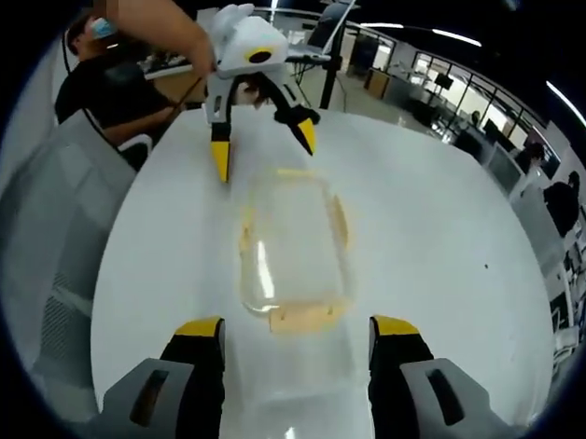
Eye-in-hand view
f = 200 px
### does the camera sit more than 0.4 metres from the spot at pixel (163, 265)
No.

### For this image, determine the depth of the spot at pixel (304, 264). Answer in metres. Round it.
0.19

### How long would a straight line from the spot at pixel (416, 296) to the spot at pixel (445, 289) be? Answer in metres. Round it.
0.06

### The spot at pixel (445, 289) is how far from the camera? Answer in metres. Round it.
0.19

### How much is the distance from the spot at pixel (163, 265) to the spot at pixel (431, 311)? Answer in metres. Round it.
0.30

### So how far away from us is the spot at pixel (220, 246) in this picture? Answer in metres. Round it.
0.19

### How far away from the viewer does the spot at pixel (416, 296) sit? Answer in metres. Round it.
0.18

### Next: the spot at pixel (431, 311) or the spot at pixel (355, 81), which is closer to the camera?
spot at pixel (431, 311)

